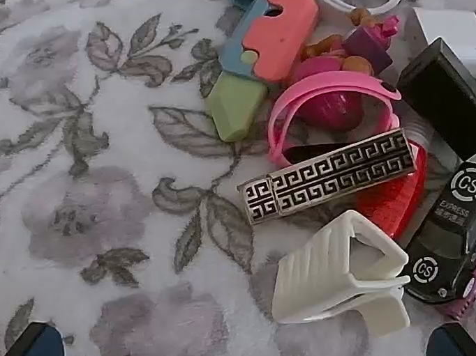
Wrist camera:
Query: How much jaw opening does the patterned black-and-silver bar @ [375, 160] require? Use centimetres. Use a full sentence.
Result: The physical width of the patterned black-and-silver bar @ [375, 160] comes out to 2.0 cm.
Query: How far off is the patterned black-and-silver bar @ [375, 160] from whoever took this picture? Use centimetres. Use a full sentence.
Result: Relative to the camera, the patterned black-and-silver bar @ [375, 160] sits at a depth of 17.8 cm.
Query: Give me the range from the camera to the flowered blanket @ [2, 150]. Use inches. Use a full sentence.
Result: In camera coordinates, the flowered blanket @ [2, 150] has a depth of 9.5 in.
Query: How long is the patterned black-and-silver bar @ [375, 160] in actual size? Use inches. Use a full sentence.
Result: The longest visible dimension of the patterned black-and-silver bar @ [375, 160] is 3.1 in.
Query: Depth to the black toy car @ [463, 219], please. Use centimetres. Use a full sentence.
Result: The estimated depth of the black toy car @ [463, 219] from the camera is 16.5 cm.
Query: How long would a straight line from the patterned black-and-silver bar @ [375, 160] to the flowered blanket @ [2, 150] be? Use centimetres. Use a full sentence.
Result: In the real scene, the patterned black-and-silver bar @ [375, 160] and the flowered blanket @ [2, 150] are separated by 22.0 cm, point to point.
